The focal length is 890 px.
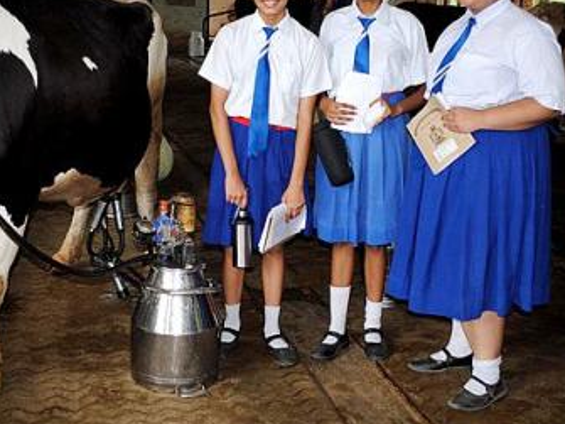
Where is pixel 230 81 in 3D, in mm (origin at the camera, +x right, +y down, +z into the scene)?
(-233, -578, 3958)

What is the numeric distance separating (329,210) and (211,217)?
1.80 feet

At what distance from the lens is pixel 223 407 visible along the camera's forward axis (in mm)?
3783

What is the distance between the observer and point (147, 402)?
379 centimetres

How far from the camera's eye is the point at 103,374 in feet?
13.4

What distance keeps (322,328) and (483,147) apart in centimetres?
161

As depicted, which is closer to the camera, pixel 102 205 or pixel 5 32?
pixel 5 32

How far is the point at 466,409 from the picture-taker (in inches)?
151

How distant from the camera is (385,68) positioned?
13.1 feet

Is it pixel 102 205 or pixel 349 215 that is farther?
pixel 102 205

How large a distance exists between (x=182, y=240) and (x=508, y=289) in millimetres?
1398

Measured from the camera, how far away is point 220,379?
13.3 feet

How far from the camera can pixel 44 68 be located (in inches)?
157

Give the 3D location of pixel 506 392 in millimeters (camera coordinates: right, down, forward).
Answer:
(991, 799, 4057)

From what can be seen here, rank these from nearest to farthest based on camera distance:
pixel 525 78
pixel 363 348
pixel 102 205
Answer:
pixel 525 78
pixel 363 348
pixel 102 205

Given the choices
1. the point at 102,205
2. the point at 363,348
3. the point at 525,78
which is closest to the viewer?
the point at 525,78

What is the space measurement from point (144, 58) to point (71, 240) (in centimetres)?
129

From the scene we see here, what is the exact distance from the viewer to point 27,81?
3.80 meters

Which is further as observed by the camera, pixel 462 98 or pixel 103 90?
pixel 103 90

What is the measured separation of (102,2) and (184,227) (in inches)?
61.1

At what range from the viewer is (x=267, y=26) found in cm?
392

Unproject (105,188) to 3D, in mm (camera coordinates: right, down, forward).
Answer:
(-1008, -134, 5035)

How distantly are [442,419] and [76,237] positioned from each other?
2.83m
